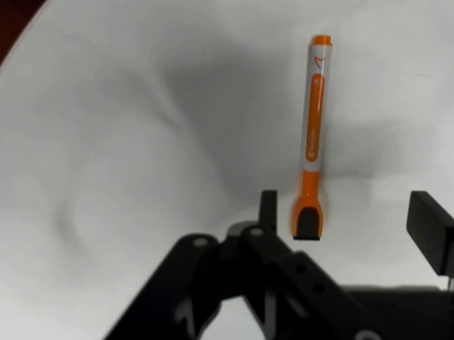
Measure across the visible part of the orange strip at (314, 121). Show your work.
Actual size: about 4.9 cm
Endpoints: (311, 161), (318, 74)
Apparent size = sqrt((318 - 311)^2 + (161 - 74)^2) = 87 px
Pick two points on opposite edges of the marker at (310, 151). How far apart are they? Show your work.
Actual size: about 11.8 cm
Endpoints: (306, 240), (316, 35)
Apparent size = sqrt((316 - 306)^2 + (240 - 35)^2) = 205 px
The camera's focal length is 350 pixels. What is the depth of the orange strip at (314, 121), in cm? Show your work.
Depth = focal length * actual size / apparent size = 350 * 4.9 / 87 = 19.7 cm
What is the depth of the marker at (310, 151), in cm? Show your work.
Depth = focal length * actual size / apparent size = 350 * 11.8 / 205 = 20.1 cm
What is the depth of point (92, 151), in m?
0.200
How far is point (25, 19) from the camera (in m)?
0.180
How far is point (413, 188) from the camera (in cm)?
22.1
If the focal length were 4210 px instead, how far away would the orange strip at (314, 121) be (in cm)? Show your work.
Depth = focal length * actual size / apparent size = 4210 * 4.9 / 87 = 237.1 cm
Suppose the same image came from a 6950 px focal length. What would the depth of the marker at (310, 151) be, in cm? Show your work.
Depth = focal length * actual size / apparent size = 6950 * 11.8 / 205 = 400.0 cm
